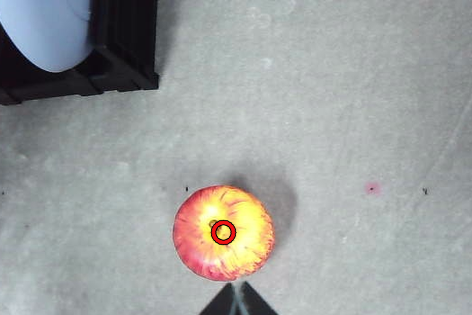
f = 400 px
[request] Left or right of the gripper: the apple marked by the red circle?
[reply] left
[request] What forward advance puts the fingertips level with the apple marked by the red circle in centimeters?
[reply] 15.2 cm
